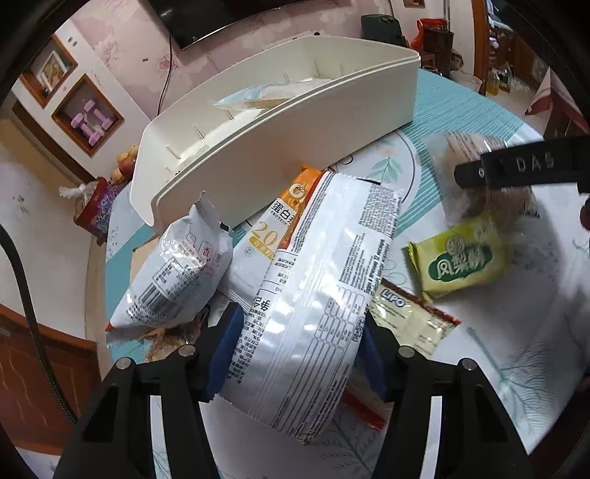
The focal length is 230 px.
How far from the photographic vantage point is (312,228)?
4.97 inches

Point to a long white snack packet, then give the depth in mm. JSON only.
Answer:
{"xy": [313, 295], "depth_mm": 110}

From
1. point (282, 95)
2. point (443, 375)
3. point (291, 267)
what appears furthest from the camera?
point (282, 95)

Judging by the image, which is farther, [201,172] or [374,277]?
[201,172]

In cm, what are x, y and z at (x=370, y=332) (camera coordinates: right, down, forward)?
(3.4, 3.7, 9.2)

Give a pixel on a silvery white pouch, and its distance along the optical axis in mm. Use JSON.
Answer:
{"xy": [177, 273], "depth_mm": 117}

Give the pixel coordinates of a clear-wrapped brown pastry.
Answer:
(489, 194)

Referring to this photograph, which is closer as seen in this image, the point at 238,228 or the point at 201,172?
the point at 201,172

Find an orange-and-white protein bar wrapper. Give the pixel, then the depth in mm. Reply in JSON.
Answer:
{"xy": [273, 225], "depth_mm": 181}

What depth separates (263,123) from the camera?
13.5 centimetres

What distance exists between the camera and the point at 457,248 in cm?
12.3

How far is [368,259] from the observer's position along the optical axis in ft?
0.38

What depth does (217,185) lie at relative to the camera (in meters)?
0.16

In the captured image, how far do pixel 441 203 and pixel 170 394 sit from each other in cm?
21.9

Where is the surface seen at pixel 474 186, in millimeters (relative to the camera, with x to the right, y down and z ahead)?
(130, -45, 119)

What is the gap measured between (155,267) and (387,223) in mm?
139

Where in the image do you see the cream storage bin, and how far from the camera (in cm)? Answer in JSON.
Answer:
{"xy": [295, 147], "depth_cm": 16.5}

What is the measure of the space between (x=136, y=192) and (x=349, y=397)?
0.790 ft

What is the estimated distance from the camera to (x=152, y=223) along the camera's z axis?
0.569ft

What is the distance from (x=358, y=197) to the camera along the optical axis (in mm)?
133

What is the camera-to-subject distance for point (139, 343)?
20.5 centimetres

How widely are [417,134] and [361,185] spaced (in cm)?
14.9

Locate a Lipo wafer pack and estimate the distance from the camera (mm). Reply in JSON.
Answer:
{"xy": [409, 317], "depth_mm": 124}
